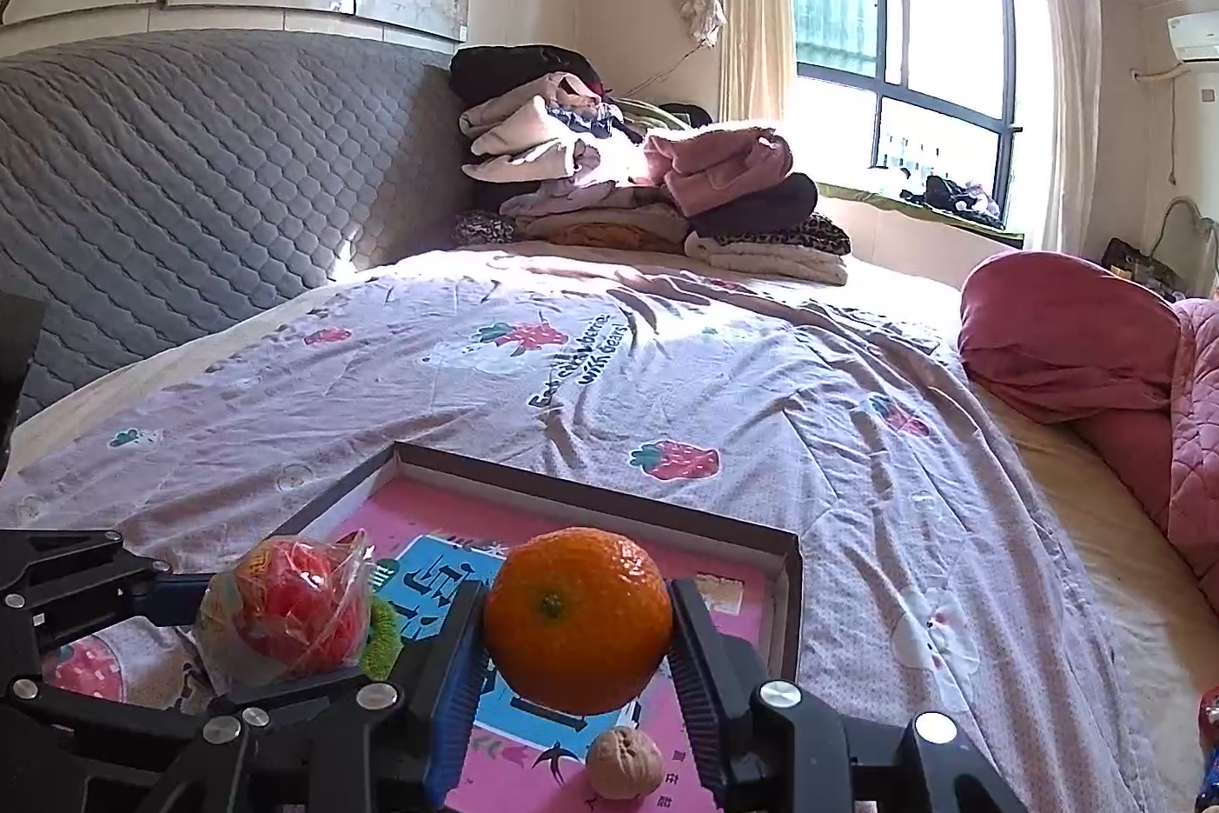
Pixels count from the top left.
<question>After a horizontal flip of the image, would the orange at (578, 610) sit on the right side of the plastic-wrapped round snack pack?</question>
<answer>No</answer>
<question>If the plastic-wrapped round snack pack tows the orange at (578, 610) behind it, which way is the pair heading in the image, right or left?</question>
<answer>Left</answer>
